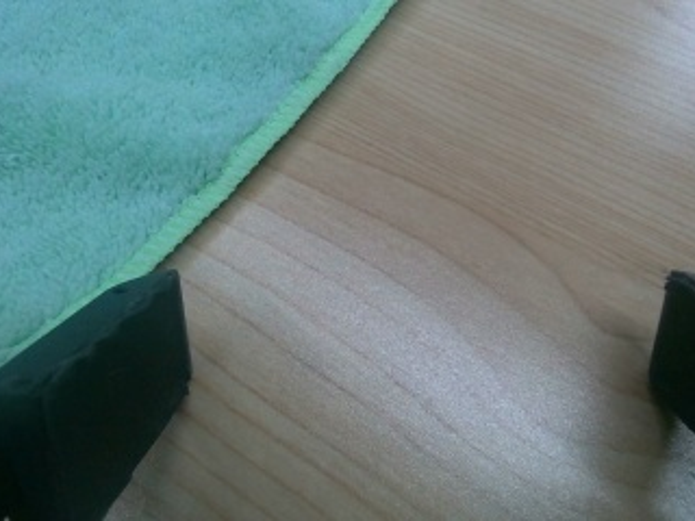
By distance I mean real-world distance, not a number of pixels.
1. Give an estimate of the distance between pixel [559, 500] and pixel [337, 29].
Around 5.3 inches.
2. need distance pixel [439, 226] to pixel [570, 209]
Around 1.3 inches.
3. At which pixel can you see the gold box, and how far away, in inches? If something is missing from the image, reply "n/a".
n/a
